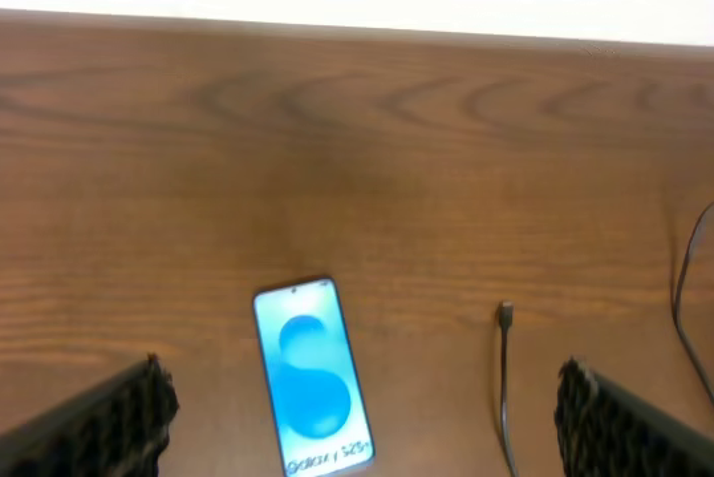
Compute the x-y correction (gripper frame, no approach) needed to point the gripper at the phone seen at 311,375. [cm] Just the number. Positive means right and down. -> (-4.9, 19.2)
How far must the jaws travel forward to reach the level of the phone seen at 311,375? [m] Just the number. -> 0.205
